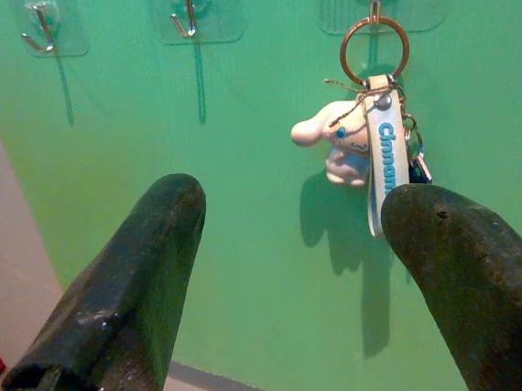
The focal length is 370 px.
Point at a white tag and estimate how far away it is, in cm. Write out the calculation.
Position in the image: (390, 170)
Edge pixels: (371, 164), (407, 161)
Span in pixels = √((407 − 371)² + (164 − 161)²) = 36 px
Real span ≈ 1.4 cm
Distance = focal length × real span / span in pixels = 370 × 1.4 / 36 = 14.4 cm
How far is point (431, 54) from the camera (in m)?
0.142
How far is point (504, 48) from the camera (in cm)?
13.3
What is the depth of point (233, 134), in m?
0.191
